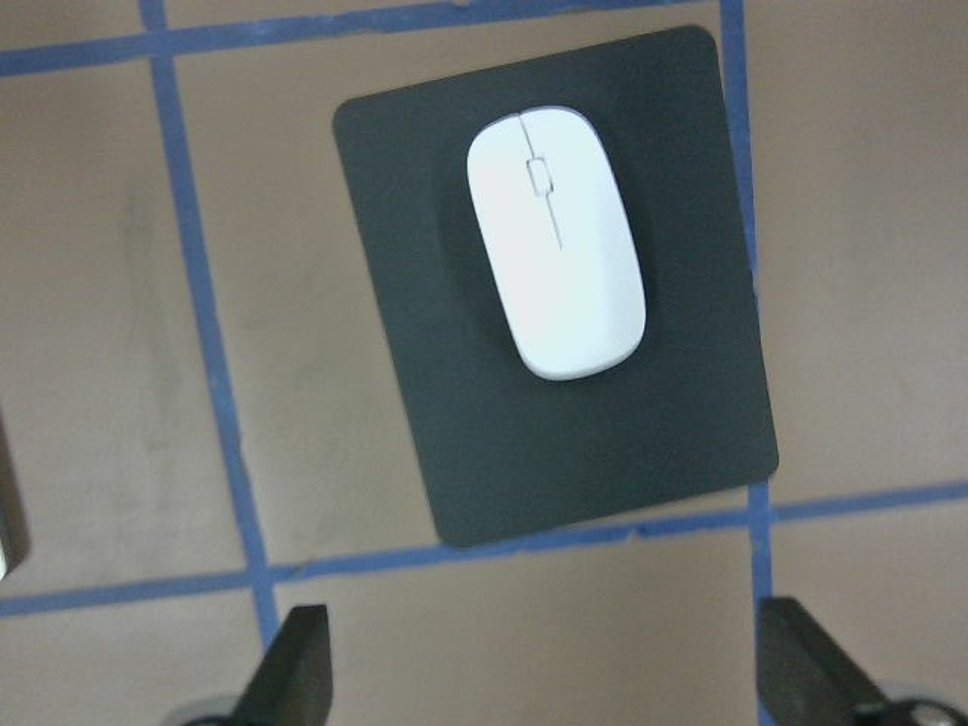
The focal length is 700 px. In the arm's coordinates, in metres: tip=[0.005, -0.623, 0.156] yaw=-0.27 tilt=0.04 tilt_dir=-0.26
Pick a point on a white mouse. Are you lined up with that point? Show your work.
White mouse: at (549, 210)
Where the gripper would land: (498, 448)
Gap right in the picture: about 0.022 m
Gap up in the picture: about 0.105 m
Picture right, in the arm's axes = (cos(yaw), sin(yaw)) = (cos(-0.27), sin(-0.27)) = (0.964, -0.267)
Picture up, in the arm's axes = (-sin(yaw), cos(yaw)) = (0.267, 0.964)
Move = gap right * picture right + gap up * picture up = 0.022 * (0.964, -0.267) + 0.105 * (0.267, 0.964) = (0.049, 0.095) m
Goal = tip + move = (0.005, -0.623) + (0.049, 0.095) = (0.054, -0.528) m
Distance to move = sqrt(0.049^2 + 0.095^2) = 0.107 m
Lined up (within 0.02 m)? 0.107 >= 0.02, so no
